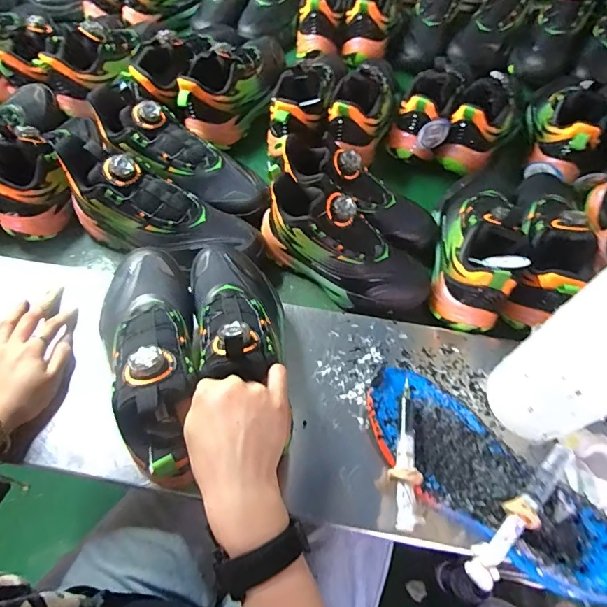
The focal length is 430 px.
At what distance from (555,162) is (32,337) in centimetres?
73.9

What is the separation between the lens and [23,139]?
21.70 inches

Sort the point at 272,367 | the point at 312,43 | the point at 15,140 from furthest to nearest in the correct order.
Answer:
1. the point at 312,43
2. the point at 15,140
3. the point at 272,367

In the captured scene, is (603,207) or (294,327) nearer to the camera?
(294,327)

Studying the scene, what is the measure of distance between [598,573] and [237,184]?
0.575m

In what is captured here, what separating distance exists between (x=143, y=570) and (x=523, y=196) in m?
0.698

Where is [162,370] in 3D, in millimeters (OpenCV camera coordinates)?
(-119, 57, 365)

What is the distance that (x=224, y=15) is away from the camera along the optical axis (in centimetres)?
82.0

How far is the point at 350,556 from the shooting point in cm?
47.4

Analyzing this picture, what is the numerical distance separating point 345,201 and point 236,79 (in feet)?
1.001

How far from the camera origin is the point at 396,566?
103.5 centimetres

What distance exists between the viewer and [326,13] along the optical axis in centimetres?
74.2

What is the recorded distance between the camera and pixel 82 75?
65.7 cm

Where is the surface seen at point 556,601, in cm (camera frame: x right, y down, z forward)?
(59.3, 69.9, 101.8)

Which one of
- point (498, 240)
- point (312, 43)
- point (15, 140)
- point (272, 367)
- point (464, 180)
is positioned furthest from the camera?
point (312, 43)

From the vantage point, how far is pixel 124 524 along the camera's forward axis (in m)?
0.497

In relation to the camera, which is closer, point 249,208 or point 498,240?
point 498,240

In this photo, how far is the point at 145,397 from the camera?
341 millimetres

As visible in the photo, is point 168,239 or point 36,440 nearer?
point 36,440

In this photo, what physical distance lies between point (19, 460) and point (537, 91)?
0.958 metres

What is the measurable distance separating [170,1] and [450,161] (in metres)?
0.613

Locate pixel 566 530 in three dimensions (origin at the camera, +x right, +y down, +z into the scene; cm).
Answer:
(24.2, 20.9, 40.0)

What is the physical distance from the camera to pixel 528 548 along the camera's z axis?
0.385 m
